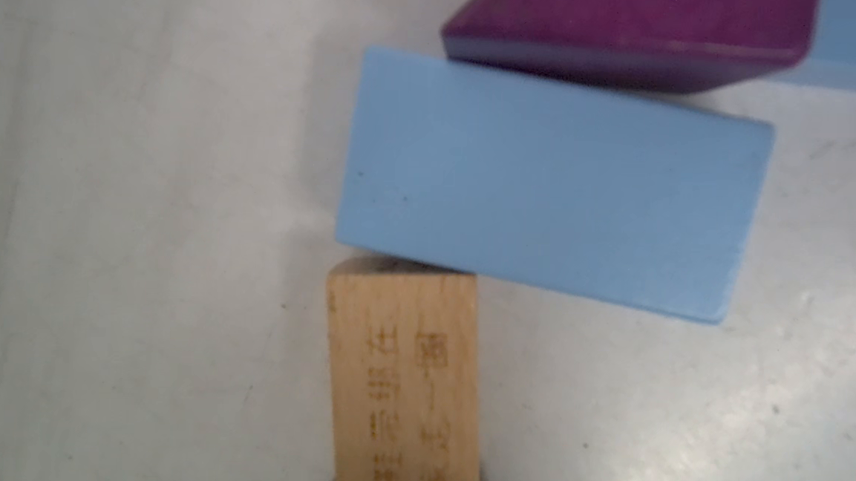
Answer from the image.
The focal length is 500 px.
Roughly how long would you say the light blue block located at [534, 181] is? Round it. 6 centimeters.
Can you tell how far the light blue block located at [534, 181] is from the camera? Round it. 7 centimeters.
